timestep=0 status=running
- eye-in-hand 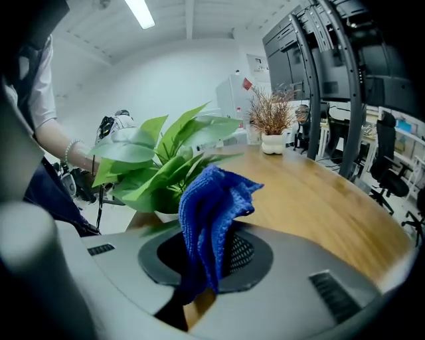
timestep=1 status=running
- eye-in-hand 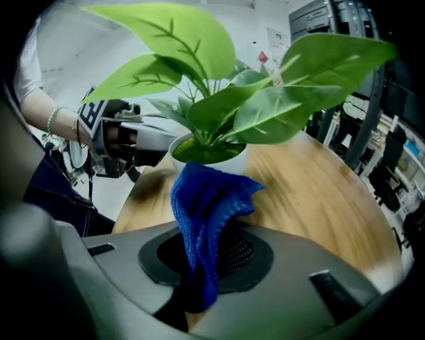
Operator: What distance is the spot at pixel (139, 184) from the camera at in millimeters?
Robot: 197 mm
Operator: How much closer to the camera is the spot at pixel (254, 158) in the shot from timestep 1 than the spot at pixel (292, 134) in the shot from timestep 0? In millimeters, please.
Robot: 1828 mm
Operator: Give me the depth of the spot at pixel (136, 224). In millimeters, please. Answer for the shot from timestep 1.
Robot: 128 mm
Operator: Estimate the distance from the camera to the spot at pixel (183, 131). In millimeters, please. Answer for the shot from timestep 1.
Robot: 425 mm
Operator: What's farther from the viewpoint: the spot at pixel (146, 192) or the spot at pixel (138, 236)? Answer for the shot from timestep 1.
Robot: The spot at pixel (146, 192)
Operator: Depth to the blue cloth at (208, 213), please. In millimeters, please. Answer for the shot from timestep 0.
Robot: 84 mm
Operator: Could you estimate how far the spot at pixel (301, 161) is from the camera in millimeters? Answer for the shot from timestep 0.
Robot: 291 mm
